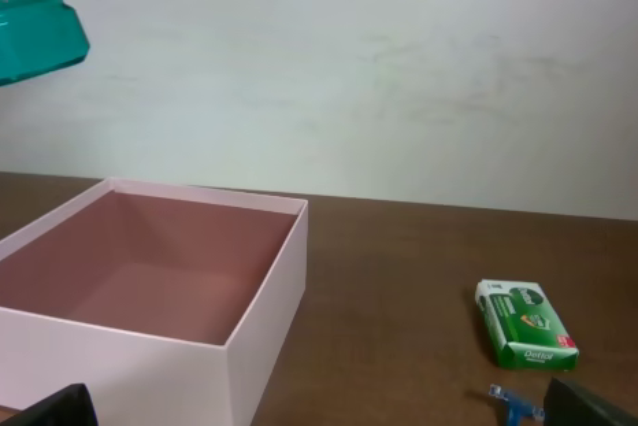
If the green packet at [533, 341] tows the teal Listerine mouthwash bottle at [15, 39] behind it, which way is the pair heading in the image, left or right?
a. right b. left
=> a.
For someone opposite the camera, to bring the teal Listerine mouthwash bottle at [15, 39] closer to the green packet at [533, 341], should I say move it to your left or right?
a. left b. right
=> a.
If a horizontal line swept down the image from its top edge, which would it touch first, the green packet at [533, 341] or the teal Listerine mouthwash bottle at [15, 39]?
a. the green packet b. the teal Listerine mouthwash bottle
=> b.
